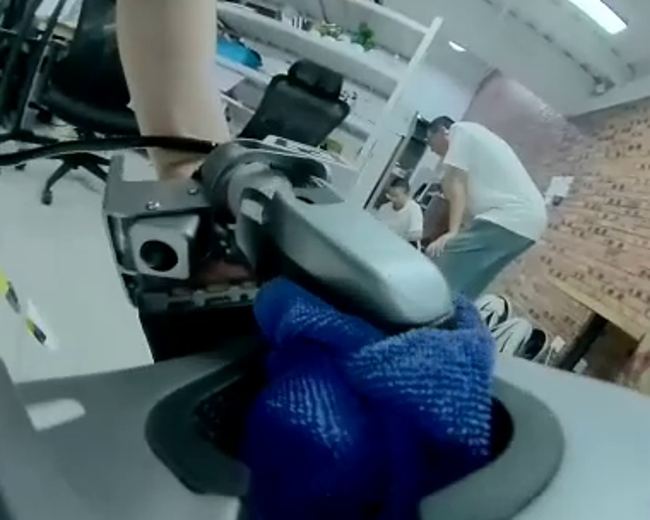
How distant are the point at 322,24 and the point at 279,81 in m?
0.738

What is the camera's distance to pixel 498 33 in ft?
5.321

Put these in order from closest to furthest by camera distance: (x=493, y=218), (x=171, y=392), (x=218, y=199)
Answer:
(x=171, y=392) → (x=218, y=199) → (x=493, y=218)

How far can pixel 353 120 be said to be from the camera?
1784 millimetres

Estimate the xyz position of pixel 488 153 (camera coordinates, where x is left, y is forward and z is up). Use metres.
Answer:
(-0.811, 1.059, 0.513)

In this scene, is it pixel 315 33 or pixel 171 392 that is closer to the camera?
pixel 171 392

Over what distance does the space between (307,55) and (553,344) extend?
9.400ft

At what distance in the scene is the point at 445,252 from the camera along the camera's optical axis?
45.99 inches

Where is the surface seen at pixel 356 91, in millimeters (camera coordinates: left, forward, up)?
(-241, 1864, 1400)

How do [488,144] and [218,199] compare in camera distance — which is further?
[488,144]

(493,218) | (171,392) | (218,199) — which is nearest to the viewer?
(171,392)

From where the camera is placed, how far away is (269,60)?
6.063 ft

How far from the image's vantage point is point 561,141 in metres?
1.863

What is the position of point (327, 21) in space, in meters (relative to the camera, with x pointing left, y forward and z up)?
(0.038, 1.737, 2.116)

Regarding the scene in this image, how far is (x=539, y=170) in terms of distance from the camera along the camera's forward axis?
213.8cm

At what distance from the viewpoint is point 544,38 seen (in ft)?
4.670

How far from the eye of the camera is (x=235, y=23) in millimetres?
1555

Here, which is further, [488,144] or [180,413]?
[488,144]

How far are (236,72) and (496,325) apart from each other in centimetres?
261.7

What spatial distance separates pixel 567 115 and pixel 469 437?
3590mm

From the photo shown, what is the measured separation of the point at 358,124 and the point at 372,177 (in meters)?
1.307

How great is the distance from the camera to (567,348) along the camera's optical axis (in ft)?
3.995

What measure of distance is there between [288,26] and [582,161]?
270.8cm
